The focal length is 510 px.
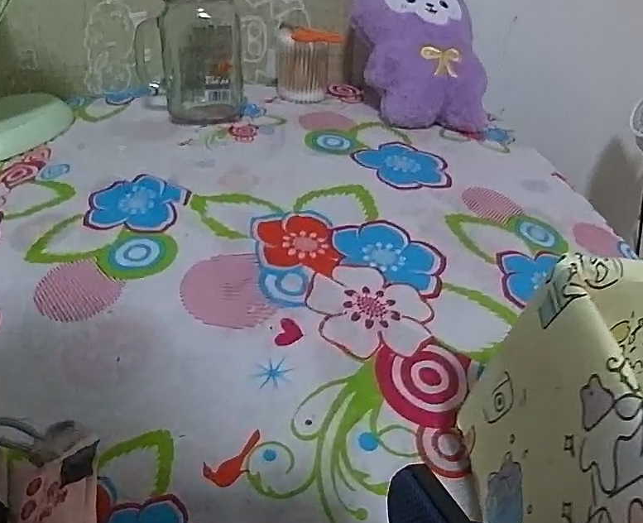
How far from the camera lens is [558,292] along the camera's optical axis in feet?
0.464

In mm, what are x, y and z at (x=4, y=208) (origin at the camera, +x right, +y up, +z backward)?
(-234, 46, -330)

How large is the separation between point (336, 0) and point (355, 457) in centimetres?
53.2

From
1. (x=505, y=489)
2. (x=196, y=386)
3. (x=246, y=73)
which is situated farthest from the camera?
(x=246, y=73)

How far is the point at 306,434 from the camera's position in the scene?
7.97 inches

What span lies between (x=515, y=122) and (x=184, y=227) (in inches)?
22.05

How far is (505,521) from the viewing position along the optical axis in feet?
0.485

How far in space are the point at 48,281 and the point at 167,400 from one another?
11.8cm

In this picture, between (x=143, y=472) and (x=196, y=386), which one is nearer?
(x=143, y=472)

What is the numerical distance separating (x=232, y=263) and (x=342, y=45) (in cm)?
40.6

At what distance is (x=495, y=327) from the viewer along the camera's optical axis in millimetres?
270

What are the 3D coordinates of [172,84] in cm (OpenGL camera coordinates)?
(-13.0, 16.8, -44.3)

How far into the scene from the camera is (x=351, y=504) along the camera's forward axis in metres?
0.178

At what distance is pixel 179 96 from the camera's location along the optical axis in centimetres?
44.8

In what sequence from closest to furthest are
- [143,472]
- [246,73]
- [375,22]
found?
[143,472]
[375,22]
[246,73]

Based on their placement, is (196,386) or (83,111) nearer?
(196,386)

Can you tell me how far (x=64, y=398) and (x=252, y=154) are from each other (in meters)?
0.271

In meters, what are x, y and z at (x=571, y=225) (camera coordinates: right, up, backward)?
(0.207, 0.034, -0.382)

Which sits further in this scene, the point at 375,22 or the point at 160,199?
the point at 375,22

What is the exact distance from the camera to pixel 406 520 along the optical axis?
10.5 cm

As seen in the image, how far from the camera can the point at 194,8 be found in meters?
0.407

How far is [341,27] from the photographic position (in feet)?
1.895

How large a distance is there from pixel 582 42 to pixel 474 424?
679 millimetres
